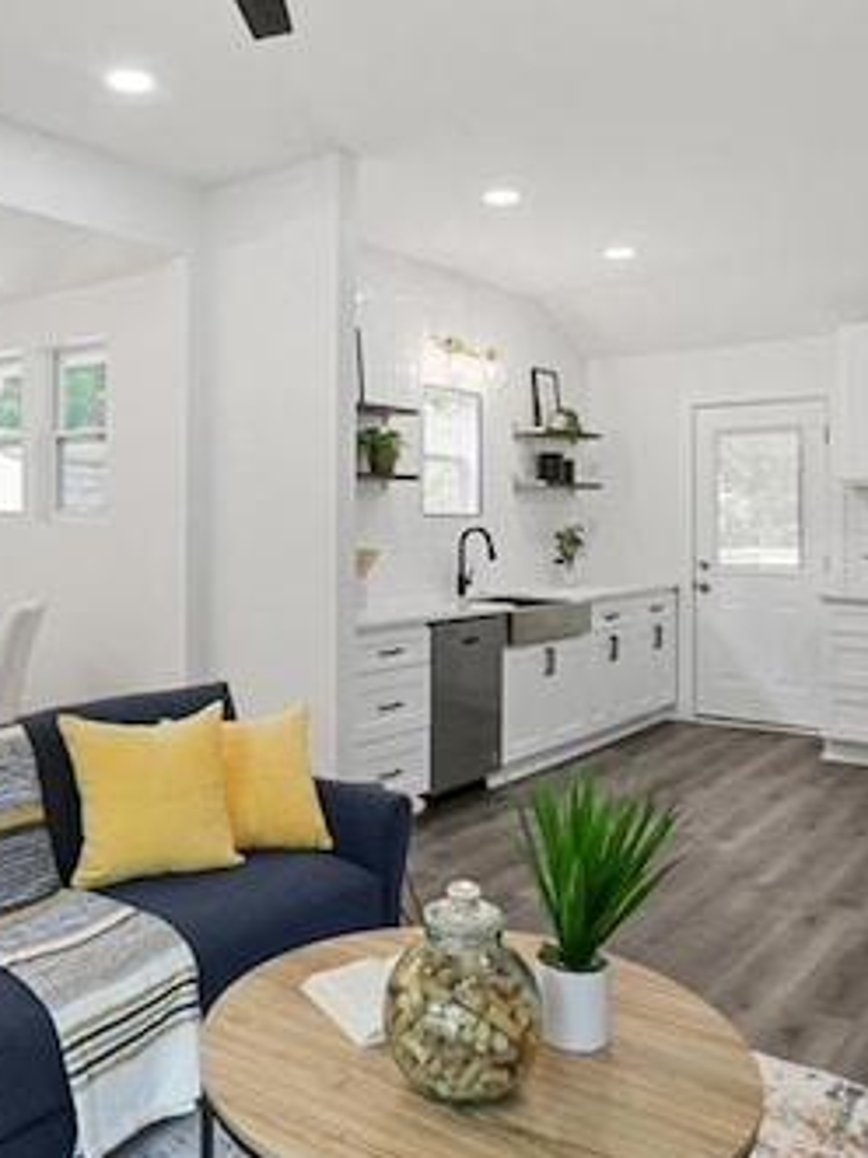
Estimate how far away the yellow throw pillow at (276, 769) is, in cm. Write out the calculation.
Edge pixels: (290, 706), (316, 851)
True size ~ 38.8 cm
Apparent size = sqrt((316 - 290)**2 + (851 - 706)**2) = 147 px
Focal length ~ 1030 px
Distance from the camera = focal length * true size / apparent size = 1030 * 38.8 / 147 = 271.9 cm
